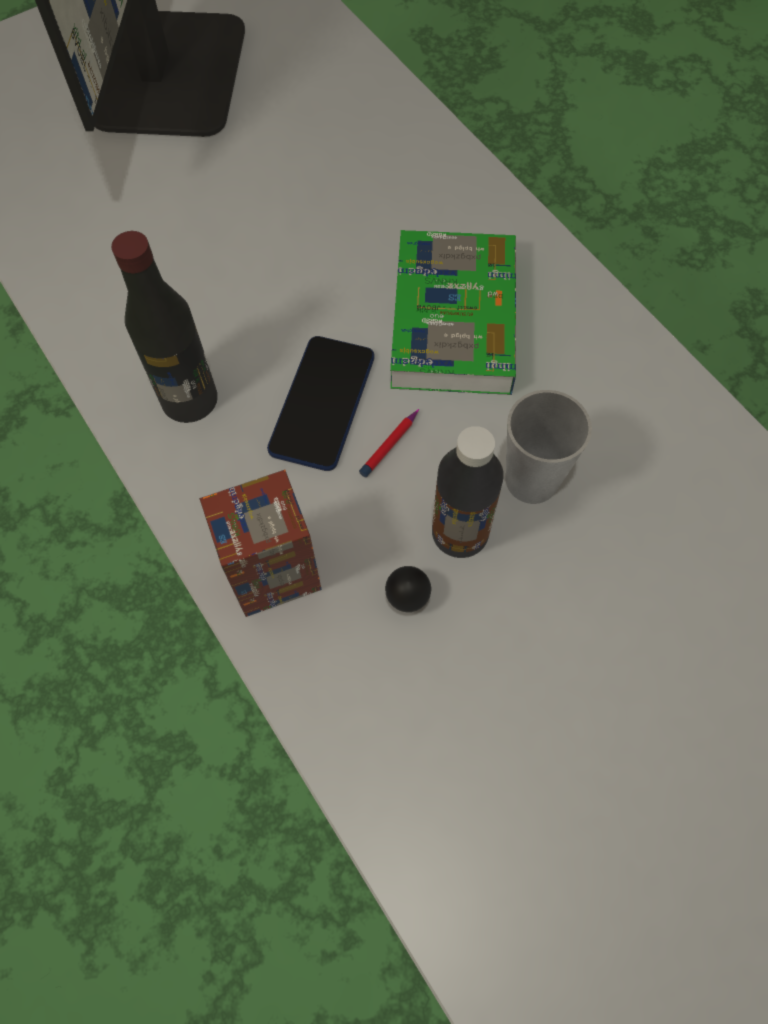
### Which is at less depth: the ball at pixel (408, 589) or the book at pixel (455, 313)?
the ball

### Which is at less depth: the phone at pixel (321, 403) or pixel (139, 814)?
the phone at pixel (321, 403)

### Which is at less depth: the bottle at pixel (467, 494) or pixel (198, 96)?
the bottle at pixel (467, 494)

